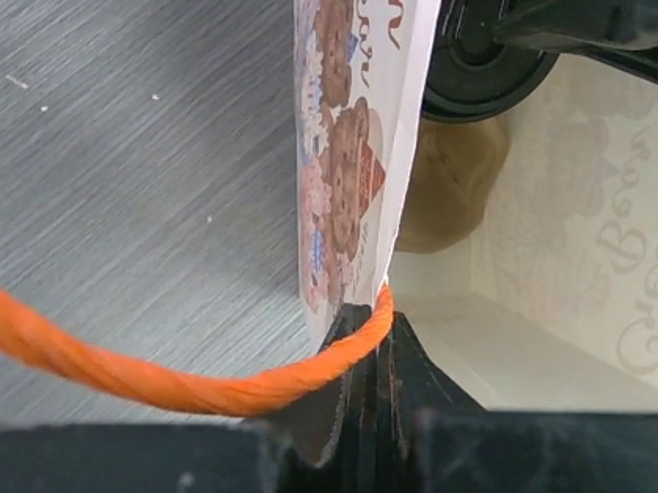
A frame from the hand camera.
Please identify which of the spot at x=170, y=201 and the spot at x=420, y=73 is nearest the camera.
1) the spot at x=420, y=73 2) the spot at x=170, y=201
1
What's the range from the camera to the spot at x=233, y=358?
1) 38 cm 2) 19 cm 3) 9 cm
1
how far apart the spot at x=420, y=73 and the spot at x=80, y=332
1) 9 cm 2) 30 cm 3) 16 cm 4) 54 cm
2
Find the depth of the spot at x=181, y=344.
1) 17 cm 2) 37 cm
2
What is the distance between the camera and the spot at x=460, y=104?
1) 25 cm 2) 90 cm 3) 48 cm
1
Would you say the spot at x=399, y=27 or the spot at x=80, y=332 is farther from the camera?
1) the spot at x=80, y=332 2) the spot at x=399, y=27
1
